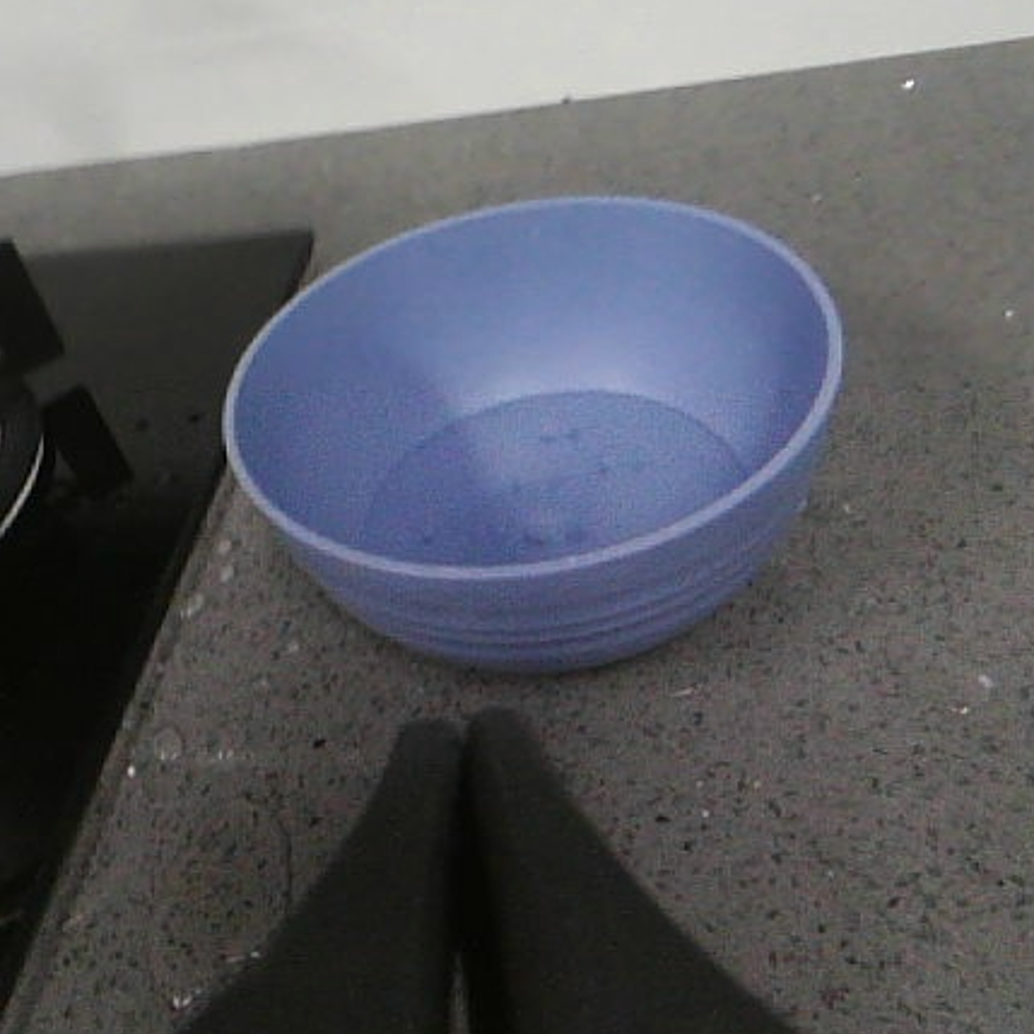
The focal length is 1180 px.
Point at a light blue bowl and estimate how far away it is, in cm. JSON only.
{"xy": [529, 430], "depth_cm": 35.0}
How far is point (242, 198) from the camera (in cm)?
53.5
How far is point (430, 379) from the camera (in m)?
0.350
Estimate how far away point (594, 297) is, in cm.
33.8
